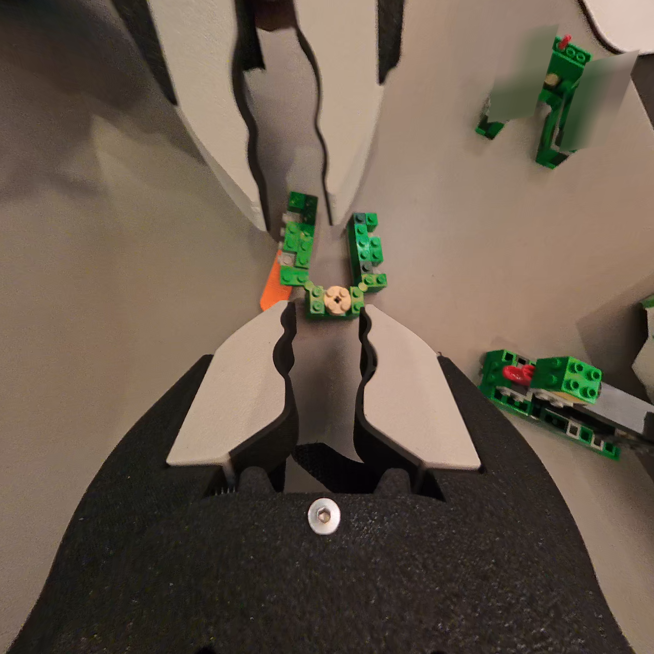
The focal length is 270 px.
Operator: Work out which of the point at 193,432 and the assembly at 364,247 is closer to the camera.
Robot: the point at 193,432
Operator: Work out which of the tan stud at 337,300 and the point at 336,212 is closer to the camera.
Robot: the point at 336,212
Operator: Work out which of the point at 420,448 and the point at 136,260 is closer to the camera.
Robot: the point at 420,448
